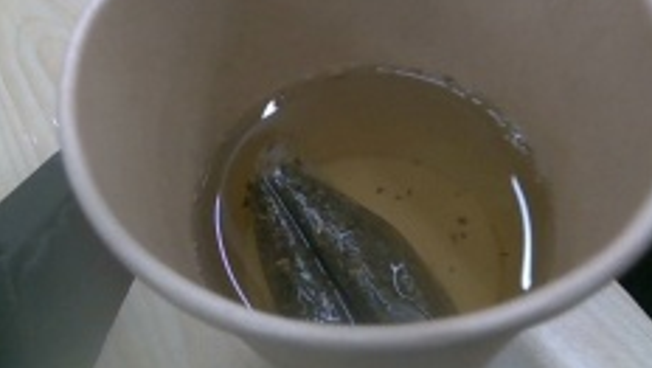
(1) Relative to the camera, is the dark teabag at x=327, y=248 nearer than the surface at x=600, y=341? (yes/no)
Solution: Yes.
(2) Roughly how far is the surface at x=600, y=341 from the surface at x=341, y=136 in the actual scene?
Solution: 0.07 metres.
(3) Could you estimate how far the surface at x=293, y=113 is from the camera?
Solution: 0.12 metres.
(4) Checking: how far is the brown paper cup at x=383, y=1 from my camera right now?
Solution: 0.11 metres.
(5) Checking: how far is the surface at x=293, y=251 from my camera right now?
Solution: 0.10 metres.
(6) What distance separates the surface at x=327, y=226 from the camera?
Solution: 0.10 metres.
